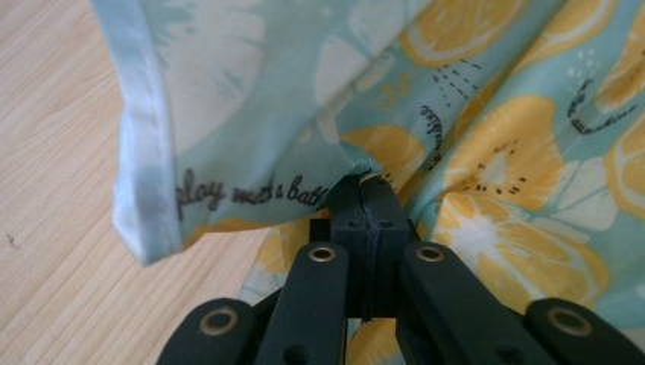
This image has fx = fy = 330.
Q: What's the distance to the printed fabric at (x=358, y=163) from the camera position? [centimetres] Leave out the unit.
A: 10.5
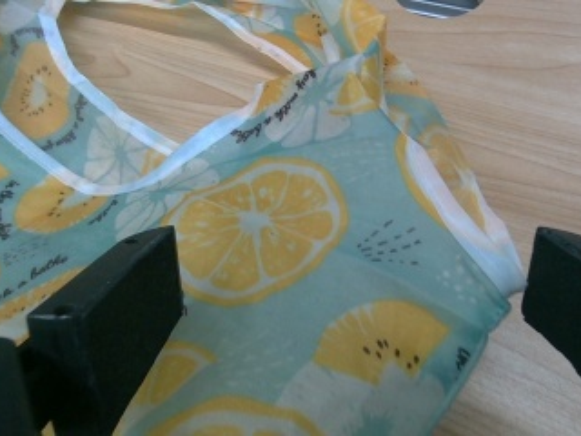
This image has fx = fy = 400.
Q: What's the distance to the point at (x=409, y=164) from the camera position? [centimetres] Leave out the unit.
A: 10.7
